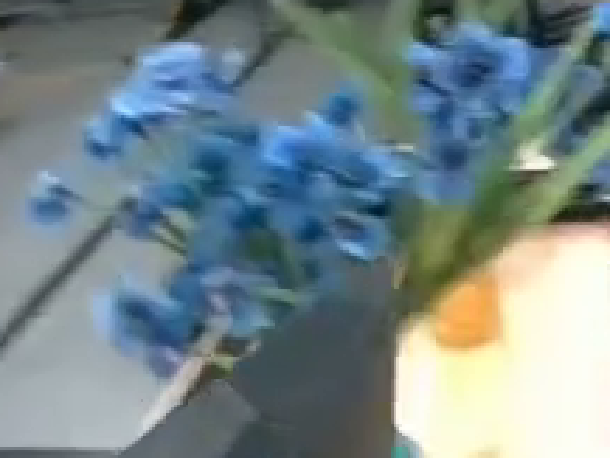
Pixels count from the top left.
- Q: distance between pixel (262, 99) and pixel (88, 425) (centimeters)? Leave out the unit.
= 193.2
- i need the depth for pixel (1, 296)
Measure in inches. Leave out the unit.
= 113.3
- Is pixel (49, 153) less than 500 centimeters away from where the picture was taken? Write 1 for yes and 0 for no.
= 1
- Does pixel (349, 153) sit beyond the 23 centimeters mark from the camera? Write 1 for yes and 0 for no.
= 1
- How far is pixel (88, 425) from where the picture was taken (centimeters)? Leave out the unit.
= 221.9
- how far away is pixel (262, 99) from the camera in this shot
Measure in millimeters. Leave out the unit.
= 3845
